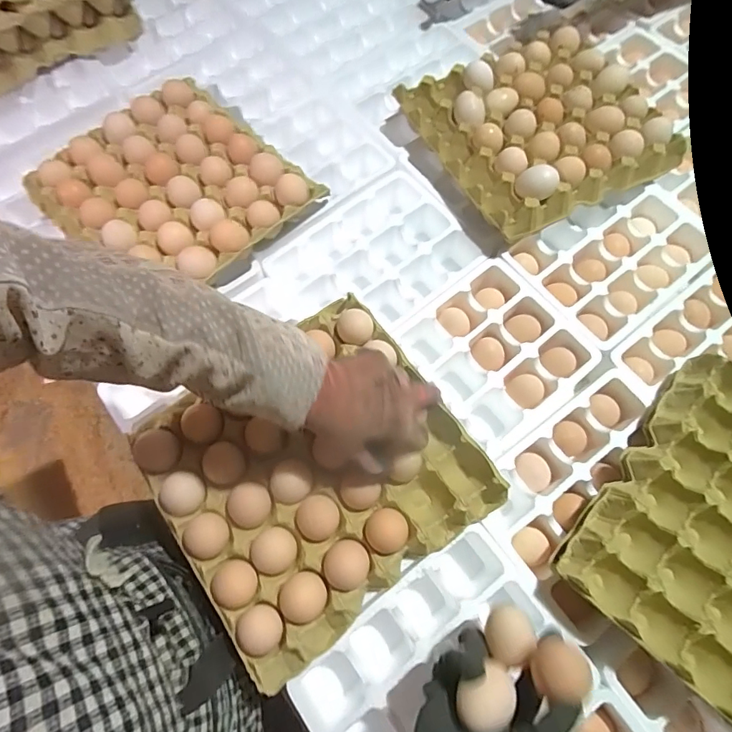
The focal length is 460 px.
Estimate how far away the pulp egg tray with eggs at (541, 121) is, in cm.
63.1
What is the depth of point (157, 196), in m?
0.57
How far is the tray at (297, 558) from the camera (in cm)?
46.5
